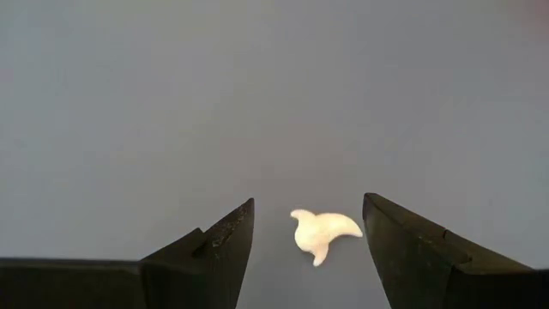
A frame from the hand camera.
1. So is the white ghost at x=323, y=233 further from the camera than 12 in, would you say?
no
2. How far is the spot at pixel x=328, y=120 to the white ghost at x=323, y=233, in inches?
2.6 in
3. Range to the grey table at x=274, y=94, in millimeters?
168 mm
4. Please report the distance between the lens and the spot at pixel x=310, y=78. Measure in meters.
0.173 m
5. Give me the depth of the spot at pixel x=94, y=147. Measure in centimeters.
15.5 cm
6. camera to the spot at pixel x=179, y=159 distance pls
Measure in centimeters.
15.2 cm
